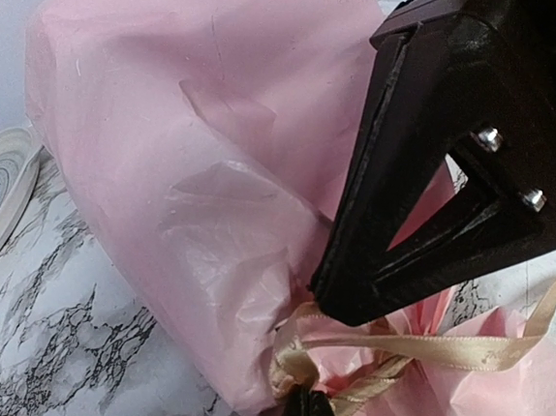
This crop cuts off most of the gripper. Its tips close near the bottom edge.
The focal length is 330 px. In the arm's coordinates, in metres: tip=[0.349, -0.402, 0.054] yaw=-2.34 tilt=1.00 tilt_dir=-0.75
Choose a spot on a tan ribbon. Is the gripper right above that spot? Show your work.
Tan ribbon: pixel (287, 362)
Spot straight below the gripper: (311, 409)
Error right in the picture ≈ -0.005 m
Error up in the picture ≈ 0.011 m
Picture right, in the arm's axes = (cos(yaw), sin(yaw)) = (cos(-2.34), sin(-2.34)) = (-0.696, -0.718)
Picture up, in the arm's axes = (-sin(yaw), cos(yaw)) = (0.718, -0.696)
Move = error right × picture right + error up × picture up = -0.005 × (-0.696, -0.718) + 0.011 × (0.718, -0.696) = (0.011, -0.004) m
New position = tip + move = (0.349, -0.402) + (0.011, -0.004) = (0.360, -0.406) m
Distance to move = √(0.011² + (-0.004)²) = 0.012 m
Lined up (within 0.02 m)? 0.012 < 0.02, so yes
